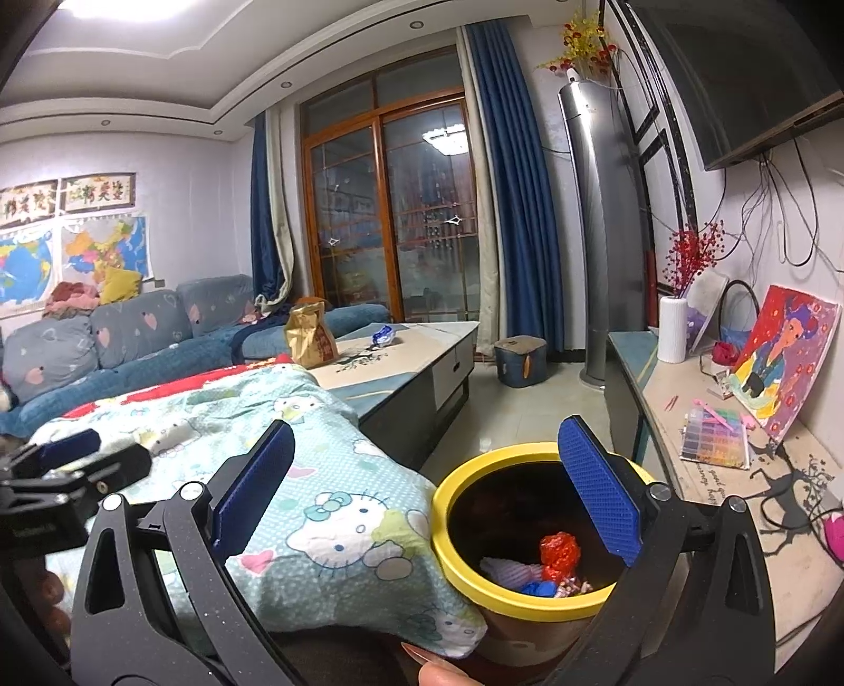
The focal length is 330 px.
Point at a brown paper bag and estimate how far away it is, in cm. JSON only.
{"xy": [312, 344], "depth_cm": 119.9}
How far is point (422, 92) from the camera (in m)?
2.152
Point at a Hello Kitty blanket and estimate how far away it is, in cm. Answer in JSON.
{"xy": [338, 549], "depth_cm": 21.6}
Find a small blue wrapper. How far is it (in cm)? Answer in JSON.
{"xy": [385, 334], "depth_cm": 143.5}
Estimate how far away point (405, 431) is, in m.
1.031
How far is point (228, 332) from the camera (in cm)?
230.8
